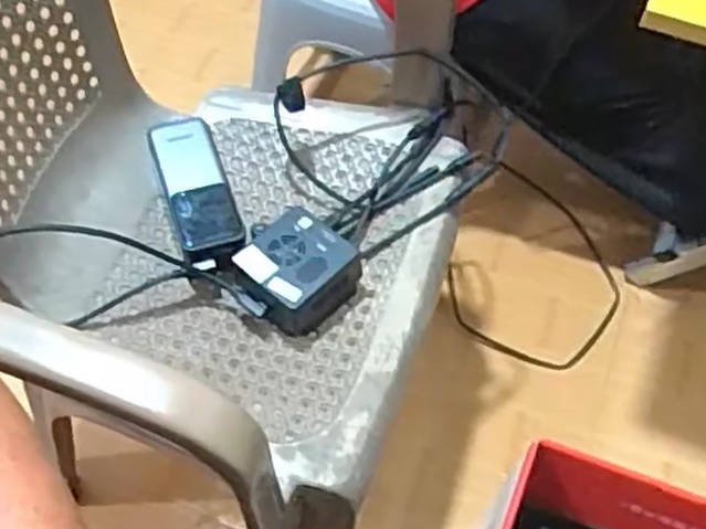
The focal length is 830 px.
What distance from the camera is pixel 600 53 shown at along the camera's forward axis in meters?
0.870

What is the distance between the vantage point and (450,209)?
714 millimetres

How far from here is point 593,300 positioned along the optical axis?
1047 mm

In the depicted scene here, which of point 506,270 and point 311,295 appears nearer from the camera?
point 311,295

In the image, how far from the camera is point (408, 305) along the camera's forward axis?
2.197 feet

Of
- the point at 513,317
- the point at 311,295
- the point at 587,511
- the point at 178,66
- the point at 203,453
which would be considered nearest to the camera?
the point at 203,453

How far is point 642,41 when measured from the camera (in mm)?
861

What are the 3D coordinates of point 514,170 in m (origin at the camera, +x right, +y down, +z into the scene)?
(0.216, -0.127, 1.133)

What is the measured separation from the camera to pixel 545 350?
40.03 inches

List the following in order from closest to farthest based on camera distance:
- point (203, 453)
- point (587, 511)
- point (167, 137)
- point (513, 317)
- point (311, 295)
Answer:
point (203, 453), point (311, 295), point (167, 137), point (587, 511), point (513, 317)

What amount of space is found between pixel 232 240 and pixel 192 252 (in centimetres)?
3.4

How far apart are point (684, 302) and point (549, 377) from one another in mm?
216

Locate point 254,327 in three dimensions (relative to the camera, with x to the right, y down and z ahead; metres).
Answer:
(-0.080, 0.051, 0.665)

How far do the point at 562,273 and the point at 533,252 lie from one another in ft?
0.152

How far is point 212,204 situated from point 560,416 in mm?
518

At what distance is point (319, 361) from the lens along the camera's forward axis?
64.4 cm

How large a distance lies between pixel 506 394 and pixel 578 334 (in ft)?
0.415

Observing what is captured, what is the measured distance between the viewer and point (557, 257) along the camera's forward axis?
1.079 meters

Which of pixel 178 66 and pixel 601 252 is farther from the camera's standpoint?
pixel 178 66

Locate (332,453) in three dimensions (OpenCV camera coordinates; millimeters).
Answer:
(-15, 134, 584)

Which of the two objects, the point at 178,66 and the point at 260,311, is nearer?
the point at 260,311

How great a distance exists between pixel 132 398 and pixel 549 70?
62.9 cm

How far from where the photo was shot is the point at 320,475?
0.573m
